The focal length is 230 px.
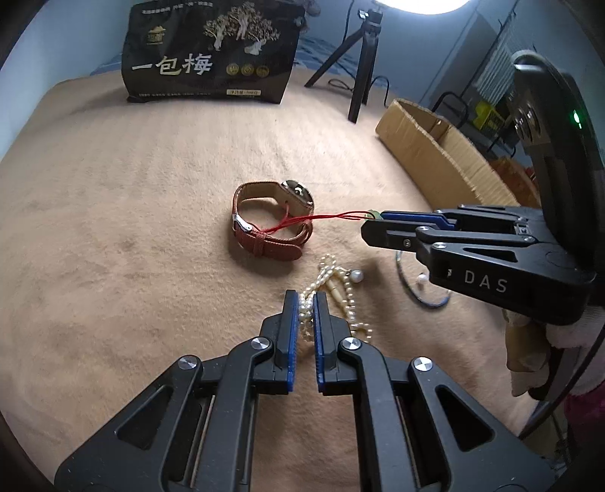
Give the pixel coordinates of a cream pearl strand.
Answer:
[342, 291]

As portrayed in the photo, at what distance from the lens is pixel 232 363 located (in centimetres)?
6.4

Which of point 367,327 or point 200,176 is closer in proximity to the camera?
point 367,327

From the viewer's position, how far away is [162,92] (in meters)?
0.219

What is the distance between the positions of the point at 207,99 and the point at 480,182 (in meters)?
0.435

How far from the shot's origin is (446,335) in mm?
158

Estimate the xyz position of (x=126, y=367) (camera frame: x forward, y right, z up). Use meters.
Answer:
(0.087, -0.099, -0.072)

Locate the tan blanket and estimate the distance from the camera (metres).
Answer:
[132,212], 0.138 metres

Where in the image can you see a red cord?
[304,219]

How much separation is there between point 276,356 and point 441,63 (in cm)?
237.4

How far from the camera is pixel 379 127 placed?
0.298 m

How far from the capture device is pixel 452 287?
85 millimetres

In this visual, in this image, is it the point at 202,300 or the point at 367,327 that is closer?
the point at 202,300

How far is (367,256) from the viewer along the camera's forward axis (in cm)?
17.7

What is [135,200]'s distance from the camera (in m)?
0.143

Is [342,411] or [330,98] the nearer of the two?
[342,411]

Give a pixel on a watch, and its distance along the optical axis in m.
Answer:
[270,223], 0.169 m

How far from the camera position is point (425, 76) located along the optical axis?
1.470m

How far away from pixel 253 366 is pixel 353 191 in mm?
185

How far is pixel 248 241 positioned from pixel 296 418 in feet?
0.364

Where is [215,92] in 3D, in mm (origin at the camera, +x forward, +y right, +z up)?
(246, -116, 191)
